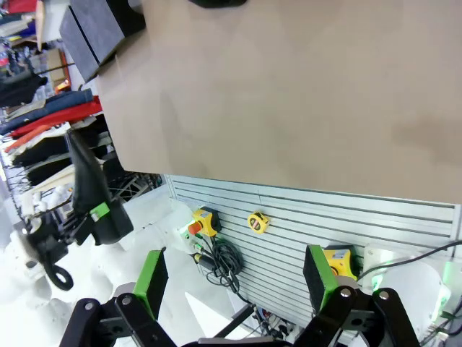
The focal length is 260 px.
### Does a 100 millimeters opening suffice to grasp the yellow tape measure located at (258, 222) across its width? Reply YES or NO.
YES.

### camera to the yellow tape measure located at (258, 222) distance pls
703 millimeters.

